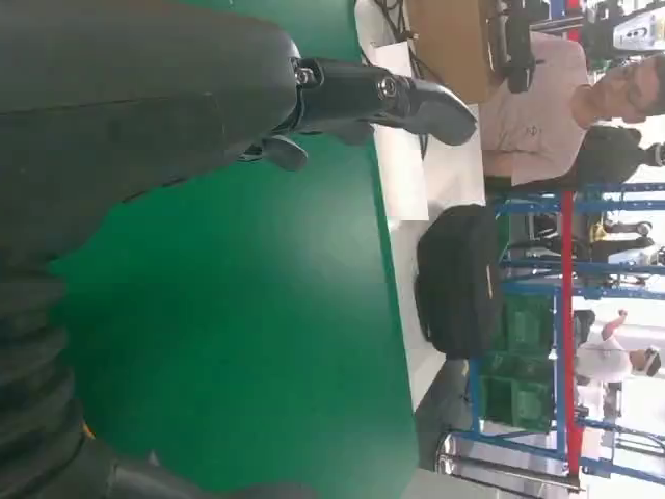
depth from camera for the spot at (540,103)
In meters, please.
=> 1.29
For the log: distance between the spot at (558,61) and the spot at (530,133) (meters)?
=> 0.21
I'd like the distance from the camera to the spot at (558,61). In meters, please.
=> 1.26
